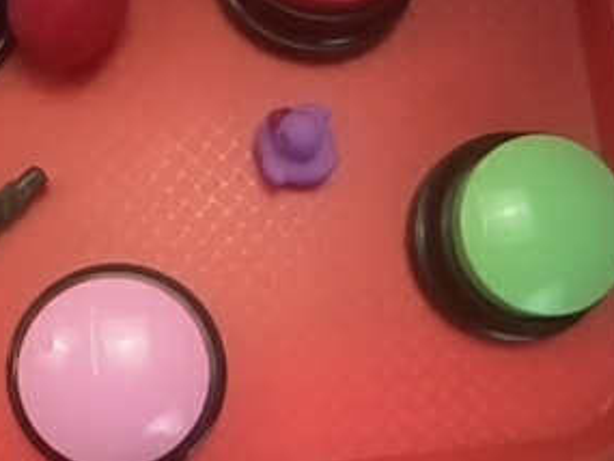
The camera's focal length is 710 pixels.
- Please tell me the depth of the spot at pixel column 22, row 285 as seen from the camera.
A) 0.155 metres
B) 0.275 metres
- B)
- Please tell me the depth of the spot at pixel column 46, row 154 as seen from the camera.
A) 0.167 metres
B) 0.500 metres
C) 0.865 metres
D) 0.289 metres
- D)
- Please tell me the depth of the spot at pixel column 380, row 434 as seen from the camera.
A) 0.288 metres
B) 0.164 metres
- A)
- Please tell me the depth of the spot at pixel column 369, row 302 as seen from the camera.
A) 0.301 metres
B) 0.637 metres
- A)
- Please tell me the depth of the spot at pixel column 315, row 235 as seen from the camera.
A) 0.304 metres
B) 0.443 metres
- A)
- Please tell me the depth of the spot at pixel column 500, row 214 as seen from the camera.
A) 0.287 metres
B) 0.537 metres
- A)
